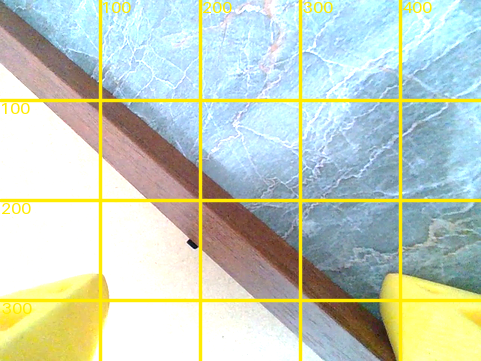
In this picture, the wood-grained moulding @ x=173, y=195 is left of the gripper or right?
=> left
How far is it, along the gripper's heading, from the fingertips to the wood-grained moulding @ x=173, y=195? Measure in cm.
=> 2.1
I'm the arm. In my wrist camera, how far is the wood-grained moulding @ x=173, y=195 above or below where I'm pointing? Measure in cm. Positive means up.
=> 2.2
